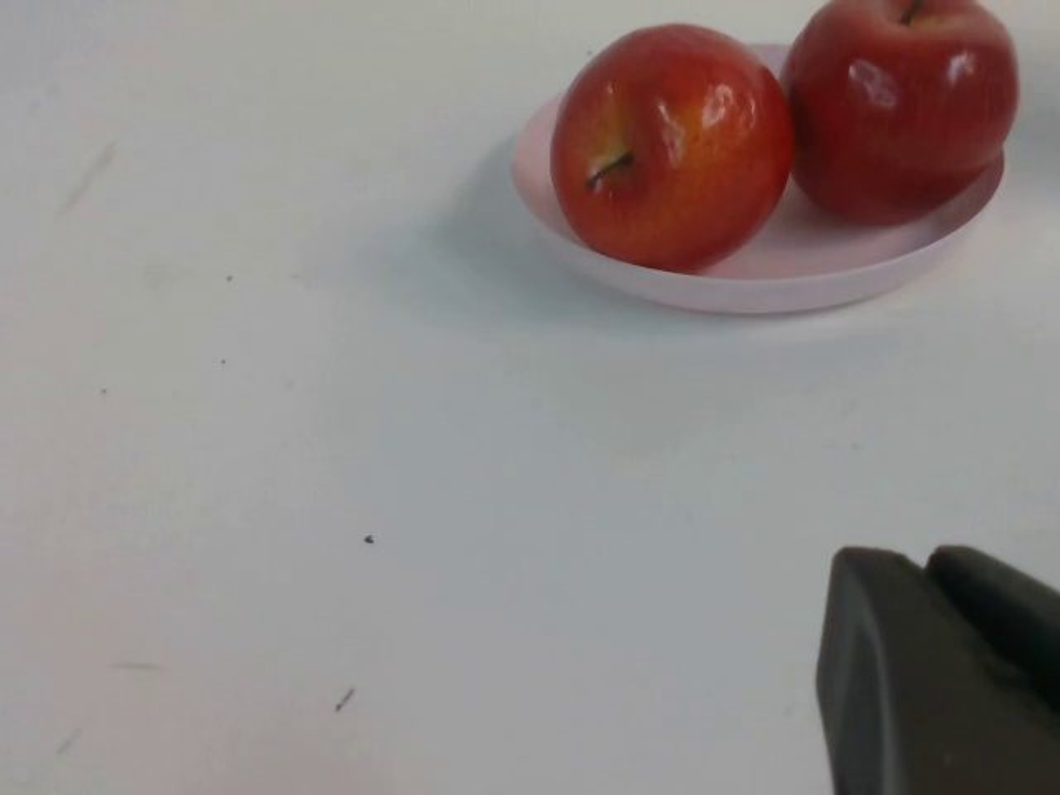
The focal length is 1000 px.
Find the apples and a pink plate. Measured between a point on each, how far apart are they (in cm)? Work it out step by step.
Apples: at (673, 146), depth ~ 30.5 cm
Pink plate: at (779, 280), depth ~ 31.9 cm
Difference across the image ~ 5.3 cm
Depth difference = 31.9 - 30.5 = 1.4 cm
Total distance = sqrt(difference across the image**2 + depth difference**2) = sqrt(5.3**2 + 1.4**2) = 5.5 cm
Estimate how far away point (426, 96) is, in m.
0.494
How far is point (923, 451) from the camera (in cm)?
29.2
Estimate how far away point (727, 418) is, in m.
0.310
